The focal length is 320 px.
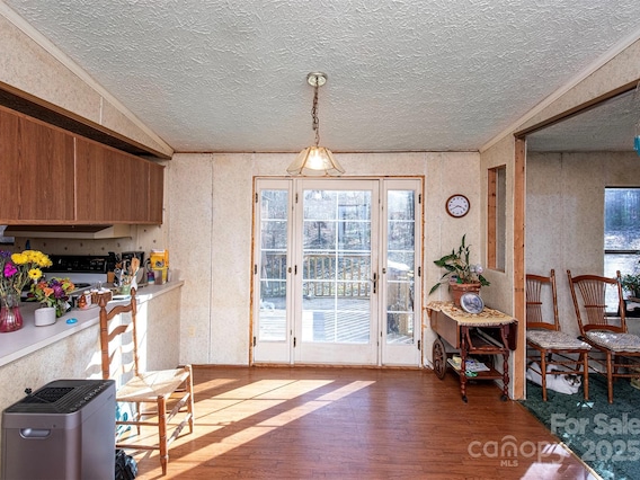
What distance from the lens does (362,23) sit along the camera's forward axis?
1.63 metres

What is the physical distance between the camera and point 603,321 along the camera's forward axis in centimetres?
350

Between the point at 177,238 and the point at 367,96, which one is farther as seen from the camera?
the point at 177,238

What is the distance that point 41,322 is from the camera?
183 centimetres

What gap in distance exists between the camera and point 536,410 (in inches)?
111

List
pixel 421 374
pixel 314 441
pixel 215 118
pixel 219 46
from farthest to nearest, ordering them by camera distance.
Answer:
pixel 421 374, pixel 215 118, pixel 314 441, pixel 219 46

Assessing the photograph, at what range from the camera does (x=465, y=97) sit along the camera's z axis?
2.43 meters

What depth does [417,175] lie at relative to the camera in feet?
12.0

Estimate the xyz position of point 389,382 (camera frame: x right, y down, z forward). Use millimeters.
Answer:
(700, 1454, 3310)

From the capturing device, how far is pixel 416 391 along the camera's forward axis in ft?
10.3

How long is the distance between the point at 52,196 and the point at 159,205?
159 cm

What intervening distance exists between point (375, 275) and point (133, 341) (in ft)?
8.02

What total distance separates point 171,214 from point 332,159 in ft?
7.91

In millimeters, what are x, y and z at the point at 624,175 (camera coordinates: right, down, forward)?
(3404, -727, 3749)

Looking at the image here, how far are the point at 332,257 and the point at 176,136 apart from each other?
2092mm

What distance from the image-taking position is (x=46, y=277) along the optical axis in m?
3.25

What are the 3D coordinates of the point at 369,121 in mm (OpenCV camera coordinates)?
(421, -1036, 2816)

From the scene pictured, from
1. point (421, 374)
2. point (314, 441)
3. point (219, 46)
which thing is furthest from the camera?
point (421, 374)

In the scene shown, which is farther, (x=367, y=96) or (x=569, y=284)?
(x=569, y=284)

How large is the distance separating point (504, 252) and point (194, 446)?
3.34 m

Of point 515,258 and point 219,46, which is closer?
point 219,46

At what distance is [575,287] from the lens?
3.71 meters

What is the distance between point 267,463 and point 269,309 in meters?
1.73
